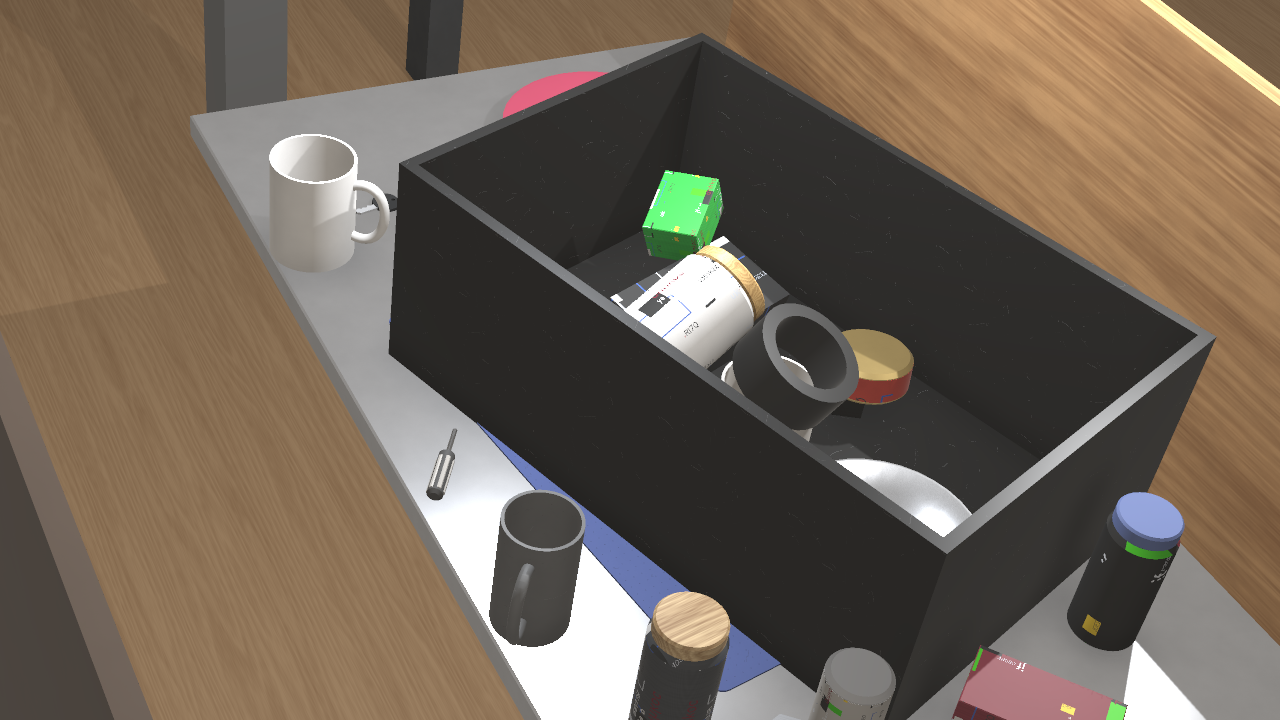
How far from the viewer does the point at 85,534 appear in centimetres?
249.5

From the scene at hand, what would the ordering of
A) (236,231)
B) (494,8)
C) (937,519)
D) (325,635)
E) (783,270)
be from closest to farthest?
(937,519)
(783,270)
(325,635)
(236,231)
(494,8)

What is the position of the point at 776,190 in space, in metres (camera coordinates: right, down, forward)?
(0.138, -0.172, 1.799)

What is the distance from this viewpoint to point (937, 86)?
6.275 feet

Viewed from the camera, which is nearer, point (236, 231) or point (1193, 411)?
point (1193, 411)

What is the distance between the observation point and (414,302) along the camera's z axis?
162.7cm

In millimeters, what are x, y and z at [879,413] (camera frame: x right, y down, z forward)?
(232, 52, 1720)

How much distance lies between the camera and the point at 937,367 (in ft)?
5.72

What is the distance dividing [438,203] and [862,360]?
42.8cm

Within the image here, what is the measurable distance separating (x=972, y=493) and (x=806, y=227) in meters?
0.33

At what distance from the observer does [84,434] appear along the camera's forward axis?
2.64m

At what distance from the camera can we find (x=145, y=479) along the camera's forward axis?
2.59 metres

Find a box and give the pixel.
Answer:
(682,215)

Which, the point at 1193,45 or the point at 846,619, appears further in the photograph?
the point at 1193,45

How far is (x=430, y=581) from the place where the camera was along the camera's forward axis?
2.52 m

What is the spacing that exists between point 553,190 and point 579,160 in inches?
1.55

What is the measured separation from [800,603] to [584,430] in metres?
0.25

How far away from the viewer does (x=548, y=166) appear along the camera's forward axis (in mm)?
1703
